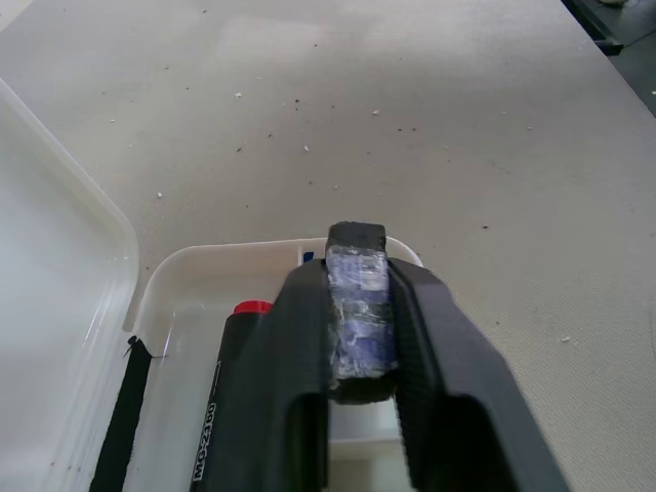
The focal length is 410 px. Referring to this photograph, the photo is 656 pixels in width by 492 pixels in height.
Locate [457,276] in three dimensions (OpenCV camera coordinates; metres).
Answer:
(0.043, 0.009, 0.133)

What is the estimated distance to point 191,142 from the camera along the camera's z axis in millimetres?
199

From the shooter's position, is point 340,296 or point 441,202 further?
point 441,202

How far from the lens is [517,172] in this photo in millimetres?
163

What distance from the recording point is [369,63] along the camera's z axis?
233 millimetres

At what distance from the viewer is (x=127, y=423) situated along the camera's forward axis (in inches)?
4.61

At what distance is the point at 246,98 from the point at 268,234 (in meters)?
0.106

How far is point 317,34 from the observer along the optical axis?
0.265m

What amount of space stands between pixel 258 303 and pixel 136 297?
4.7cm

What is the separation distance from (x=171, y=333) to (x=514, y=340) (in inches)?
4.20

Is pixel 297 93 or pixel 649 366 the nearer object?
pixel 649 366

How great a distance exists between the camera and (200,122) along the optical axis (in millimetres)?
210

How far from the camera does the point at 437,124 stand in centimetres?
18.7

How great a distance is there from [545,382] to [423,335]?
6.5 centimetres

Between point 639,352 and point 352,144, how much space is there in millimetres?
130

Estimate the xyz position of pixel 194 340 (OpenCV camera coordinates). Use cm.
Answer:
(-4.2, 3.0, 13.0)

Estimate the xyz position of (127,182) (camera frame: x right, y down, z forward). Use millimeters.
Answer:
(-89, -30, 181)

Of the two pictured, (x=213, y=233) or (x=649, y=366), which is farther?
(x=213, y=233)

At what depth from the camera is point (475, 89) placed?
0.672ft

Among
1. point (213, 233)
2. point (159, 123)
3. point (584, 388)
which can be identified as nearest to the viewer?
point (584, 388)

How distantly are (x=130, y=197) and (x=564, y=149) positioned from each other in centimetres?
18.6

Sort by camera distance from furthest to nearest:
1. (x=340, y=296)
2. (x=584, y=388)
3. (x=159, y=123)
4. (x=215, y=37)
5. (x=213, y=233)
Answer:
(x=215, y=37) > (x=159, y=123) > (x=213, y=233) > (x=584, y=388) > (x=340, y=296)

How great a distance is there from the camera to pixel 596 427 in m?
0.101
